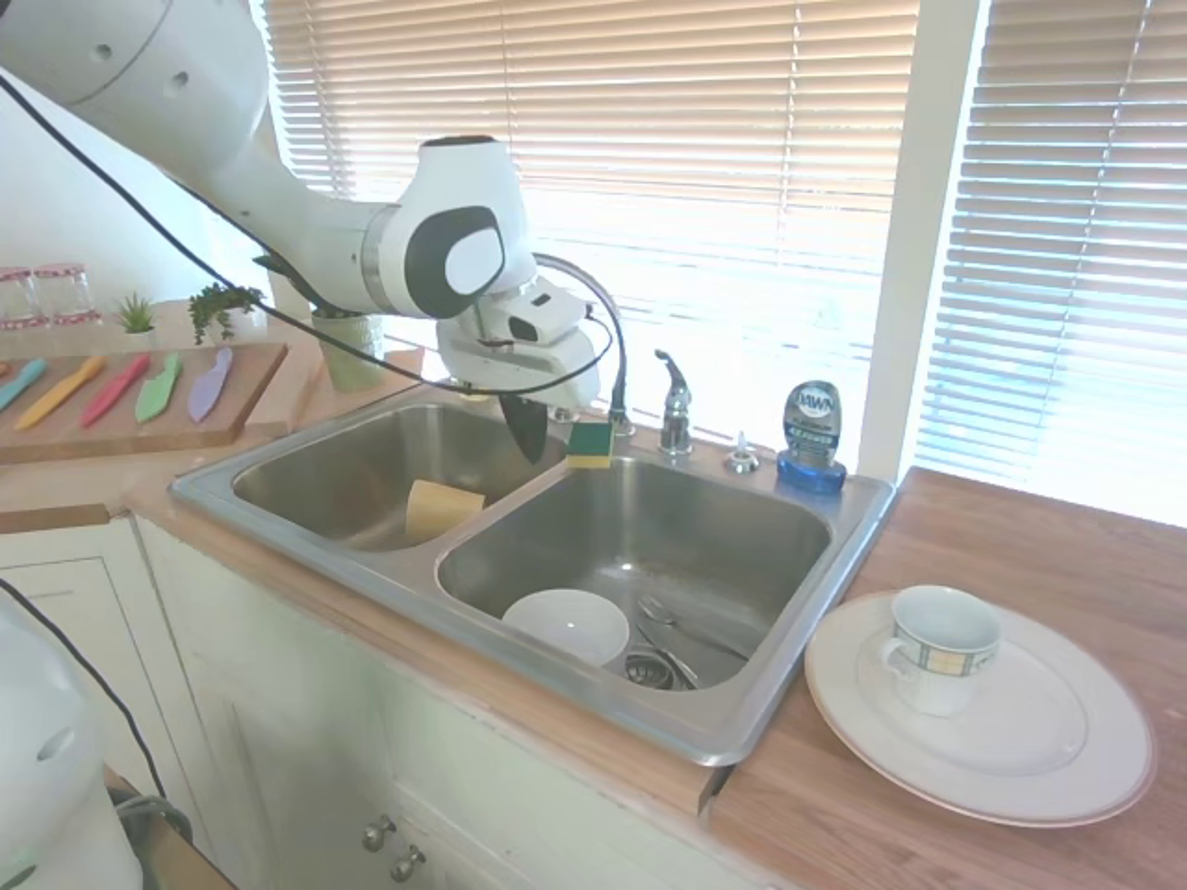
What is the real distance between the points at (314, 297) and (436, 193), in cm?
15.0
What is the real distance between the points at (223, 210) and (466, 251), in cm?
18.3
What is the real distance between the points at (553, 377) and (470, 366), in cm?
12.6
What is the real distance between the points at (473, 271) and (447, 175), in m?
0.082
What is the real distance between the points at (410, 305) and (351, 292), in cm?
6.4
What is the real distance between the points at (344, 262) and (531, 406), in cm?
25.1
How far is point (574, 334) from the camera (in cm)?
69.9
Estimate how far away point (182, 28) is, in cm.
37.6
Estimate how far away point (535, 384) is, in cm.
73.8
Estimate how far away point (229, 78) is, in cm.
39.9
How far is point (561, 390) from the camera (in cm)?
71.7
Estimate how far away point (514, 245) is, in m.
0.665
